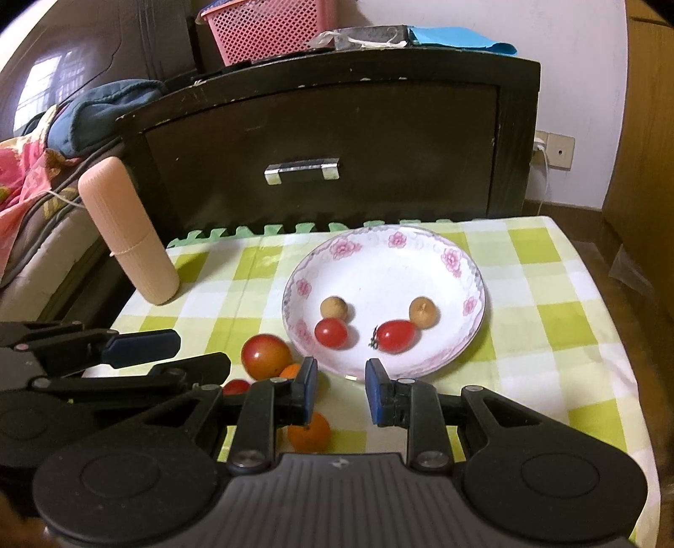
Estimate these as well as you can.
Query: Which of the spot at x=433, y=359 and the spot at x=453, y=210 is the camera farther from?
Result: The spot at x=453, y=210
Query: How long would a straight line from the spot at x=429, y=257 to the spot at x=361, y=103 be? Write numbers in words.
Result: One hundred eighty-two millimetres
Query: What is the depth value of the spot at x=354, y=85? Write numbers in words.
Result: Two hundred seventy-eight millimetres
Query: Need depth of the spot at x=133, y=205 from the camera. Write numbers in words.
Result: Two hundred seventy-two millimetres
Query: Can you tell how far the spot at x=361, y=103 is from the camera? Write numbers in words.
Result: Two hundred ninety-three millimetres
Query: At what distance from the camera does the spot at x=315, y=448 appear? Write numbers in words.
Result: Two hundred ten millimetres
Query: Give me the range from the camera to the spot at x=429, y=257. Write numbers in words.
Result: Three hundred eighteen millimetres
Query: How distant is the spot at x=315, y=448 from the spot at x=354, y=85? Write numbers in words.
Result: Three hundred forty millimetres
